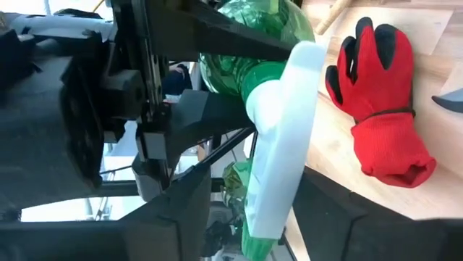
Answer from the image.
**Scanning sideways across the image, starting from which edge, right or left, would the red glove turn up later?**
Left

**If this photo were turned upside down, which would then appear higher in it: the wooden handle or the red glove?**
The red glove

